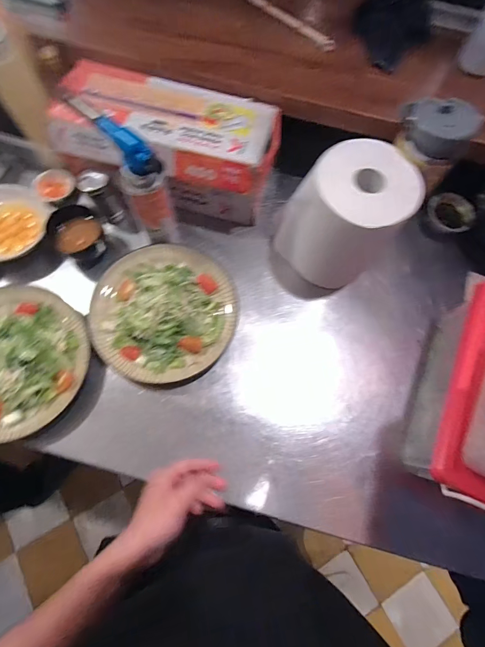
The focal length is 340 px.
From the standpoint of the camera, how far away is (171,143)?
0.521 m

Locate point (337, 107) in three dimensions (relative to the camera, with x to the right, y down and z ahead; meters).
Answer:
(0.147, -0.332, 0.518)

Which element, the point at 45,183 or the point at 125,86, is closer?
the point at 125,86

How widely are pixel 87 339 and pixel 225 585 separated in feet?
1.280

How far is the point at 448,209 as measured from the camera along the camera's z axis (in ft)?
2.104

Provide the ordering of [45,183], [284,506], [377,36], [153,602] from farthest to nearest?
1. [45,183]
2. [377,36]
3. [284,506]
4. [153,602]

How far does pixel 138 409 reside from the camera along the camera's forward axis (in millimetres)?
540

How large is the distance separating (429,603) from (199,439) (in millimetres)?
1105

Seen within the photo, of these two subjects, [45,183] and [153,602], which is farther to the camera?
[45,183]

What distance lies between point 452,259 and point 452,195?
0.394 ft

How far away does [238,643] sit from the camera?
309 millimetres

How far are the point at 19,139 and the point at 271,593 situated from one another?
80.1 centimetres

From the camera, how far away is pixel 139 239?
0.646 m

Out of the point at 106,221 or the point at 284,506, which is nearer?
the point at 284,506

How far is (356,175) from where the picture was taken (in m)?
0.463

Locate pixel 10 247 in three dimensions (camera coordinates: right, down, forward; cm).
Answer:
(-41.3, -13.4, 59.9)

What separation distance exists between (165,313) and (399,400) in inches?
16.15

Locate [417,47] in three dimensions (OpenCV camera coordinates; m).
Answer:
(0.285, -0.448, 0.548)

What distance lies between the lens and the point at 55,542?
114.9 centimetres

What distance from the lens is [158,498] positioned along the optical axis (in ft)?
1.236

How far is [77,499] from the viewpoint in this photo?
3.900ft

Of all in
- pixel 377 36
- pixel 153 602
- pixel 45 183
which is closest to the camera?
pixel 153 602

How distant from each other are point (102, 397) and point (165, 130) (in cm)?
43.9
